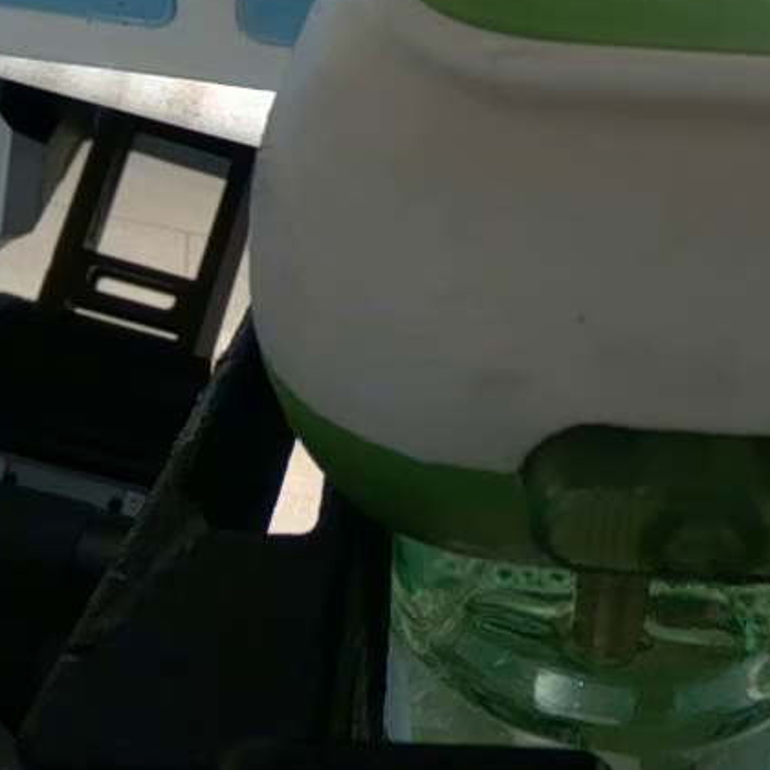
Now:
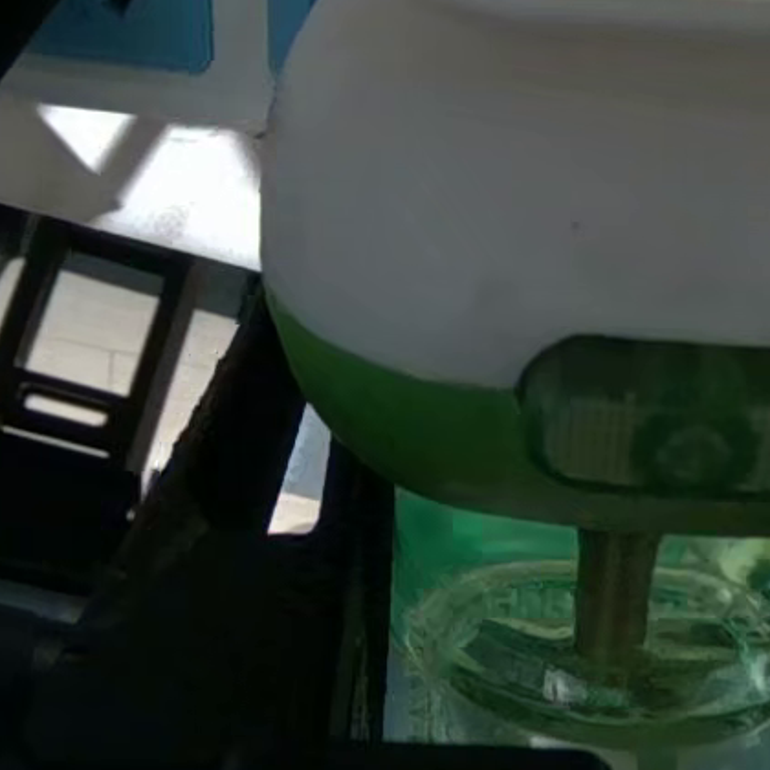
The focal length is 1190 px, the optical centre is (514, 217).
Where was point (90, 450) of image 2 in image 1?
[159, 332]
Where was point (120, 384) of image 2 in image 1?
[189, 266]
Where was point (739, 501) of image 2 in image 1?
on the gripper
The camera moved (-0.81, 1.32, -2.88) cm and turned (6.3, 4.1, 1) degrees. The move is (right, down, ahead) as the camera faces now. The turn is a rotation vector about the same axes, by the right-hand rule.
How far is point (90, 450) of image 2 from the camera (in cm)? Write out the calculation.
Same point in image 1: (159, 332)
Lens distortion: small
Without the rotation = (159, 332) rotated by (-6.3, -4.1, -1) degrees = (60, 478)
Disparity in x = 60 - 90 = -30 px
Pixels from centre = 60 - 514 = -454 px
Depth = (focal length * move right - pixels from centre * move ahead) / disparity = (1190 * (-0.81) - (-454) * (-2.88)) / (-30) = (-963.9 - 1307.52) / (-30) = -2271.42 / (-30) = 75.7 cm
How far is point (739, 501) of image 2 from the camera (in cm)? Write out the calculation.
Same point in image 1: it moves with the camera, so can't triangulate
Estimated depth: about 7.3 cm
